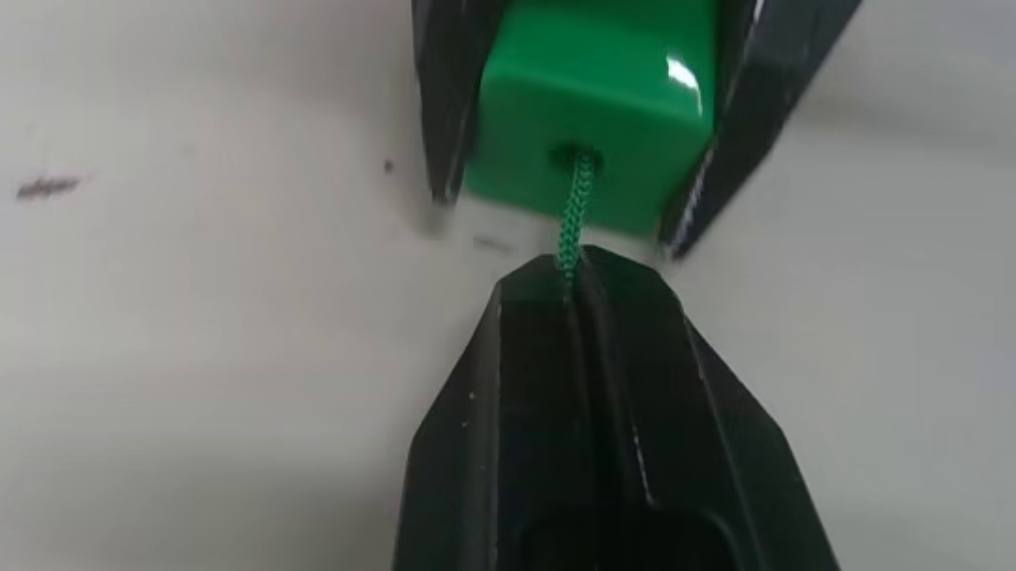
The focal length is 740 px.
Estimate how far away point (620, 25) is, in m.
0.097
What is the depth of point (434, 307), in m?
0.105
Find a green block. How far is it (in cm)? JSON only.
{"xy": [601, 64], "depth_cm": 9.3}
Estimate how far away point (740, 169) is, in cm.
9.4
